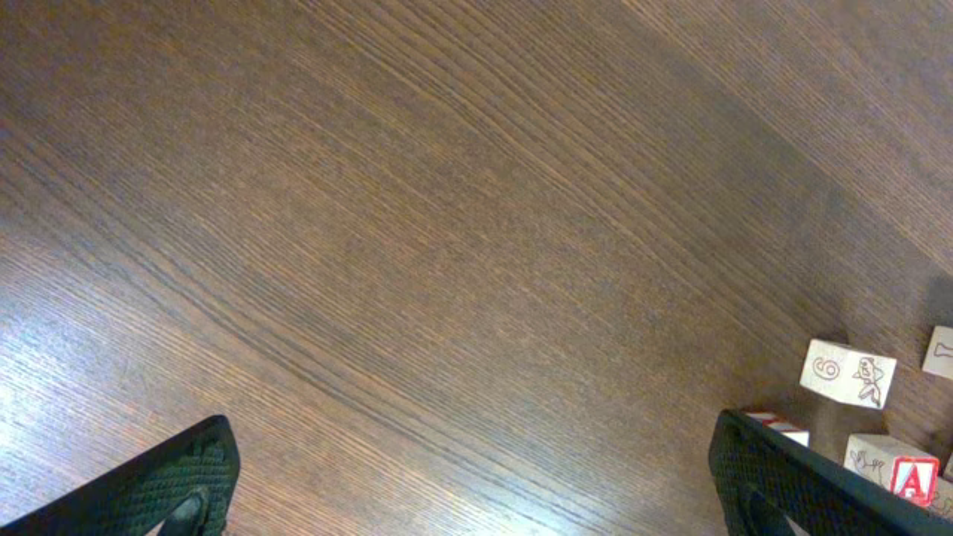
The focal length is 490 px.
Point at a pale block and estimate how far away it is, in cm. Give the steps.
Location: (849, 374)
Edges: (840, 400), (854, 349)
Size in pixels = sqrt((854 - 840)**2 + (400 - 349)**2) = 53 px
True size ~ 3.0 cm
Distance from the camera = focal length * true size / size in pixels = 490 * 3.0 / 53 = 27.7 cm
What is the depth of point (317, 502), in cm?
27.1
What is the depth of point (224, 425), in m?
0.089
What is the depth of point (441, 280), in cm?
26.7
